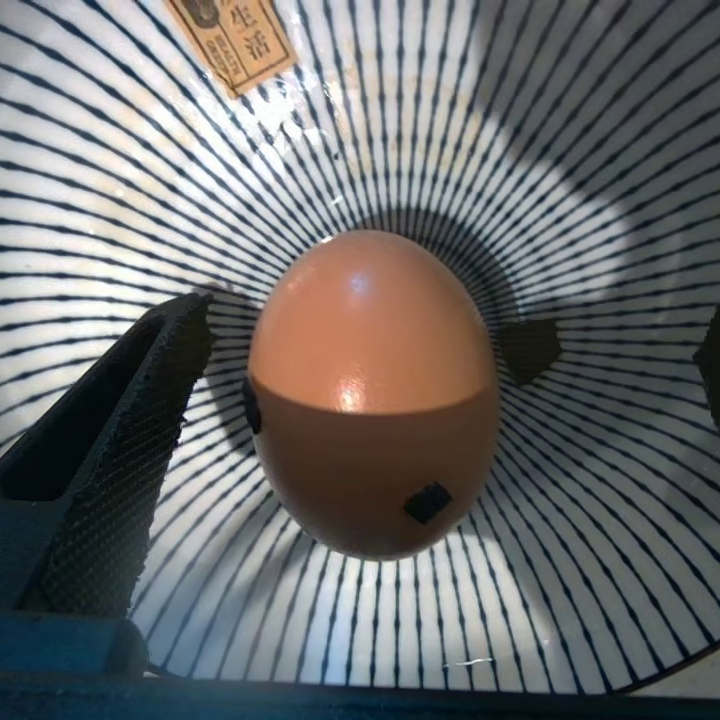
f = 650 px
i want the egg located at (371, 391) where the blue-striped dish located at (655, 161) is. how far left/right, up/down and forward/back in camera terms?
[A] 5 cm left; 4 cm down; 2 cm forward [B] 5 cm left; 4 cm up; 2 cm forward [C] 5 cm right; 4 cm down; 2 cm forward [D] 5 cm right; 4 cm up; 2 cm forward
[D] 5 cm right; 4 cm up; 2 cm forward
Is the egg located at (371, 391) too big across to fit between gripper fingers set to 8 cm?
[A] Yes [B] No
[B] No
